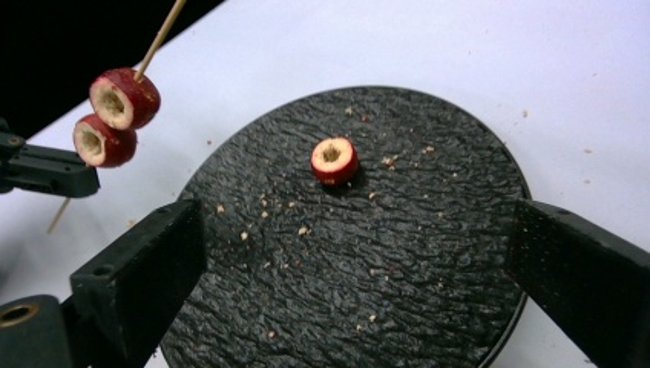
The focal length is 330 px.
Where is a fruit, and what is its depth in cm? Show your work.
Location: (124, 97)
Edges: (102, 119), (144, 77)
Apparent span = √((144 - 102)² + (119 - 77)²) = 59 px
Real span ≈ 3.1 cm
Distance = focal length × real span / apparent span = 330 × 3.1 / 59 = 17.3 cm
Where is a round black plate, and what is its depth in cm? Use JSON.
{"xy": [354, 279], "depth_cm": 16.9}
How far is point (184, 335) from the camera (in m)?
0.17
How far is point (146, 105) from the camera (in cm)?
16.7
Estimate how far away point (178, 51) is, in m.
0.46
